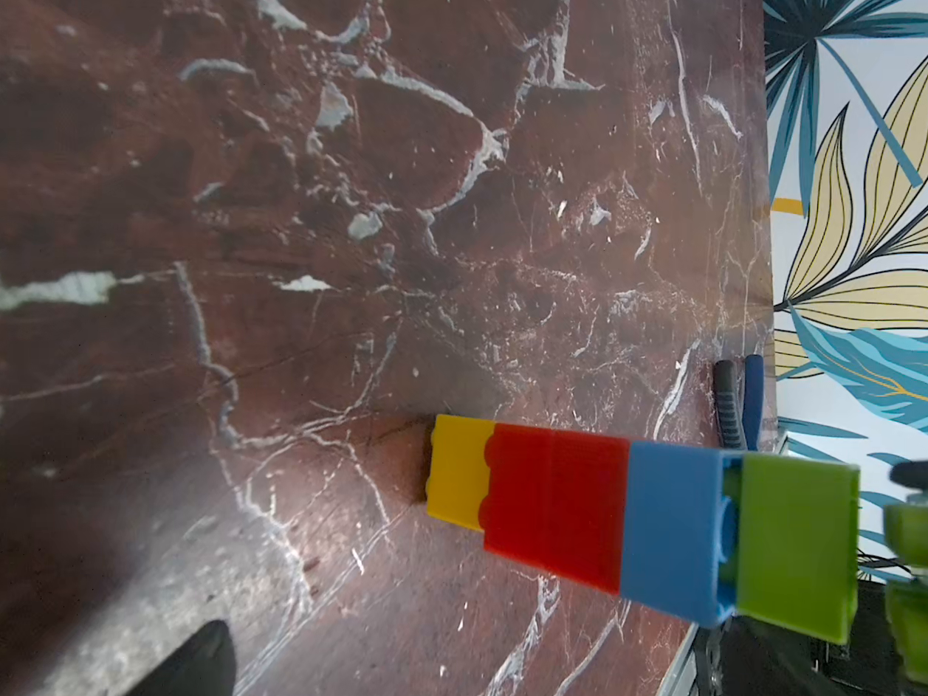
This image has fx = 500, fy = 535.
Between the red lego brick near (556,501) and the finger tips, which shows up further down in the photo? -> the finger tips
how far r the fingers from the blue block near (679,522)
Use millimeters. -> 45
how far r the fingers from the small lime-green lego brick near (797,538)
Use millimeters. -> 65
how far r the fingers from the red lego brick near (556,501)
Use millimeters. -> 35
